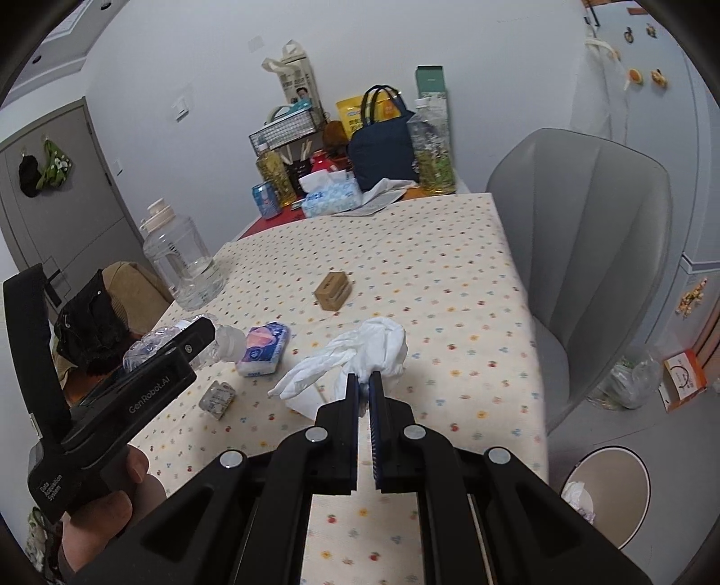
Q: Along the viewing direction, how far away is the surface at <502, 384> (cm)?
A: The z-distance from the camera to the surface at <502, 384> is 22.1 cm.
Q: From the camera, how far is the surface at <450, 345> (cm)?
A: From the viewpoint of this photo, the surface at <450, 345> is 27.2 cm away.
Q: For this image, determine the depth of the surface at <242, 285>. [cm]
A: The surface at <242, 285> appears at a camera distance of 50.6 cm.
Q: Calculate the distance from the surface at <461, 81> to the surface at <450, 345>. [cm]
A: distance from the surface at <461, 81> to the surface at <450, 345> is roughly 95.4 cm
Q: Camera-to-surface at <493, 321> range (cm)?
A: The distance from the camera to the surface at <493, 321> is 27.8 cm.
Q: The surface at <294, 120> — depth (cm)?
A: Judging by eye, the surface at <294, 120> is 76.2 cm from the camera.
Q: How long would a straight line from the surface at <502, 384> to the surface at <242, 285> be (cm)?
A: Between the surface at <502, 384> and the surface at <242, 285>, the distance is 47.2 cm.
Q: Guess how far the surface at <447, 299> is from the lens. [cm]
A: In camera coordinates, the surface at <447, 299> has a depth of 32.5 cm.
